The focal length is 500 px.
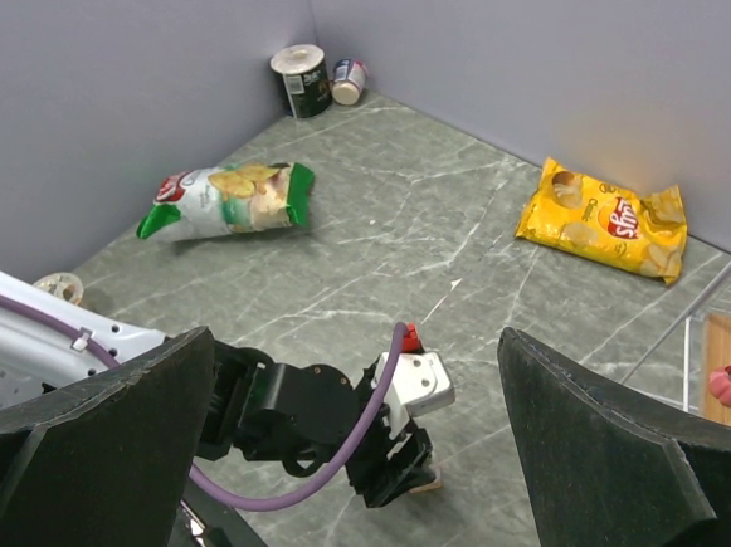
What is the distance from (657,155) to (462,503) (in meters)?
0.558

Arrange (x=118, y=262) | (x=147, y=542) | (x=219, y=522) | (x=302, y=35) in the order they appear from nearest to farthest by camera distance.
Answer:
(x=147, y=542)
(x=219, y=522)
(x=118, y=262)
(x=302, y=35)

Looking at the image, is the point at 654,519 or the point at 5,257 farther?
the point at 5,257

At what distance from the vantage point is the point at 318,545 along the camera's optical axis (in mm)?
544

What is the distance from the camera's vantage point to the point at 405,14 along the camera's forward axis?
2.755ft

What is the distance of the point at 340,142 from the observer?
93.9 cm

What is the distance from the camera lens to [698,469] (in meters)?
0.057

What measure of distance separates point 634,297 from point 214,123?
76.8cm

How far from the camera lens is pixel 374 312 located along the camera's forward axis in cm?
71.4

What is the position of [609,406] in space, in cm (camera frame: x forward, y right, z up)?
(8.5, 4.3, -2.3)

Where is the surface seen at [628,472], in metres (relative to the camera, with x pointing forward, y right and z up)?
(0.073, 0.039, -0.030)

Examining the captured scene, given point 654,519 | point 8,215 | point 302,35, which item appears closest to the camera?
point 654,519

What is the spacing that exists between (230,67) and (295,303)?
465mm

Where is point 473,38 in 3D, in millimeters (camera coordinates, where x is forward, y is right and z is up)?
(784, 172, 374)

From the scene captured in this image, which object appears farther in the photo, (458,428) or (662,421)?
(458,428)

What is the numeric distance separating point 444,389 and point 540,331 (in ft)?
1.085

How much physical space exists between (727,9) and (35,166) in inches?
35.92

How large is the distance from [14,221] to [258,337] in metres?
0.408

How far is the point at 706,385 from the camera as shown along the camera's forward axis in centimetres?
35.9

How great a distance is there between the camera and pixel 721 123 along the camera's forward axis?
62.2 cm

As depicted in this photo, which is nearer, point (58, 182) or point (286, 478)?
point (286, 478)

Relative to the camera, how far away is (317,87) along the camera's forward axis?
37.28 inches

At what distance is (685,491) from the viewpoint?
59 mm
